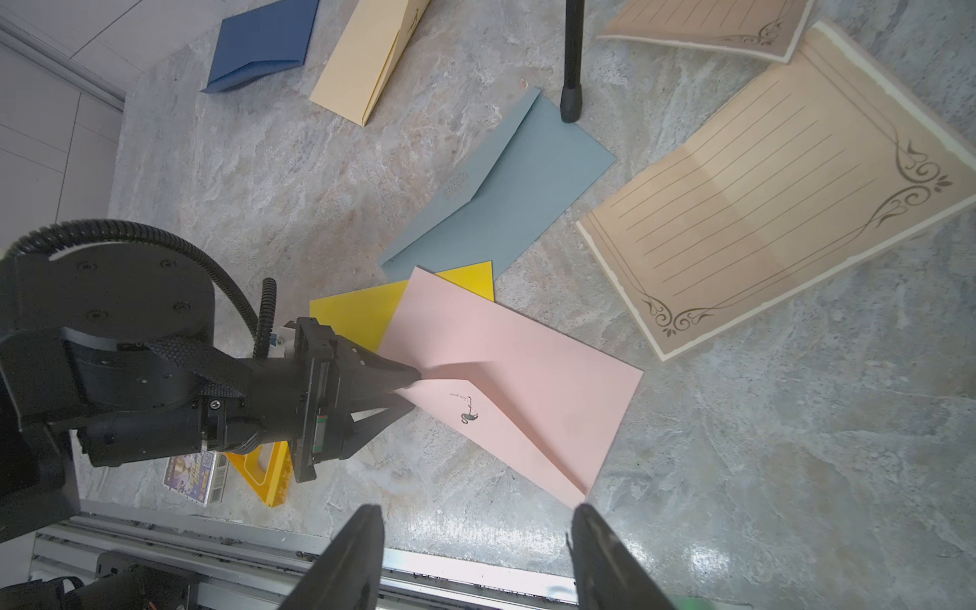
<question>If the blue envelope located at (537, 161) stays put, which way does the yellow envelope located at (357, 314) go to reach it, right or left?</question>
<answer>right</answer>
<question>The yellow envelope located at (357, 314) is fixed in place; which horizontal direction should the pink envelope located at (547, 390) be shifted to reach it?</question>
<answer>left</answer>
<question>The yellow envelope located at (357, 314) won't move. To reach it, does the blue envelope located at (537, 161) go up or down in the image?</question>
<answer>down</answer>
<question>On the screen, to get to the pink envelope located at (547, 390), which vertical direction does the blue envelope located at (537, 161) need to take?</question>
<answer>down</answer>
